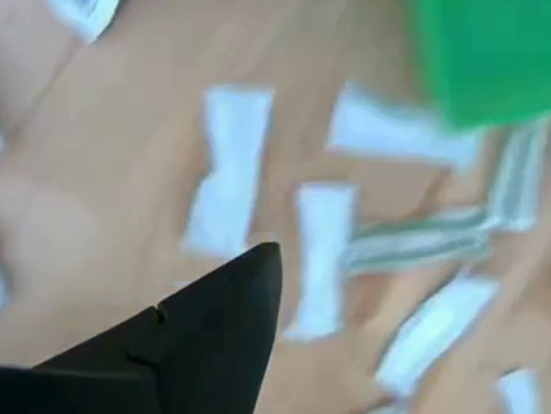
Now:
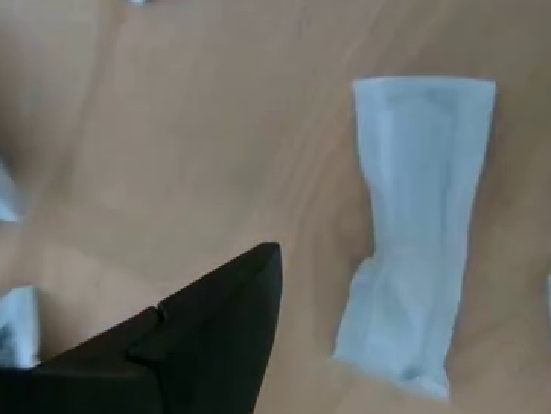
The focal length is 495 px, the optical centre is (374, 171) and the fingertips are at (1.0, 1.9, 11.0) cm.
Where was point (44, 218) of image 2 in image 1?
[3, 154]
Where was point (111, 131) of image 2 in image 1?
[61, 106]
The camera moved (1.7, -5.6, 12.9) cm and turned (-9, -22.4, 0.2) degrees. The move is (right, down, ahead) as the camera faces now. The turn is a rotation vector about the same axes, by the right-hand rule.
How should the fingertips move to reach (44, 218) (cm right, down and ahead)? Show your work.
Same point in image 1: (3, 154)
Lens distortion: small
With the camera's turn undone = (3, 154) rotated by (9, 22.4, -0.2) degrees = (243, 85)
Parallax in x = 243 − 44 = 199 px
Pixels from centre = 243 − 374 = -131 px
Depth = (focal length × move right − pixels from centre × move ahead) / parallax = (495 × 1.7 − (-131) × 12.9) / 199 = (841.5 − (-1689.9)) / 199 = 2531.4 / 199 = 12.7 cm
Right of the camera = (x − centre x) × depth / focal length = (44 − 374) × 12.7 / 495 = -8.5 cm
Down from the camera = (y − centre y) × depth / focal length = (218 − 171) × 12.7 / 495 = 1.2 cm
Offset = (right, down, depth) − fingertips = (-8.5, 1.2, 12.7) − (1.0, 1.9, 11.0) = (-9.5, -0.7, 1.7) cm
Between the fingers? no
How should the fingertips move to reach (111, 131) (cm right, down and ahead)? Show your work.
Same point in image 1: (61, 106)
Lens distortion: small
With the camera's turn undone = (61, 106) rotated by (9, 22.4, -0.2) degrees = (282, 40)
Parallax in x = 282 − 111 = 171 px
Pixels from centre = 282 − 374 = -92 px
Depth = (focal length × move right − pixels from centre × move ahead) / parallax = (495 × 1.7 − (-92) × 12.9) / 171 = (841.5 − (-1186.8)) / 171 = 2028.3 / 171 = 11.9 cm
Right of the camera = (x − centre x) × depth / focal length = (111 − 374) × 11.9 / 495 = -6.3 cm
Down from the camera = (y − centre y) × depth / focal length = (131 − 171) × 11.9 / 495 = -1.0 cm
Offset = (right, down, depth) − fingertips = (-6.3, -1.0, 11.9) − (1.0, 1.9, 11.0) = (-7.3, -2.9, 0.9) cm
Between the fingers? no
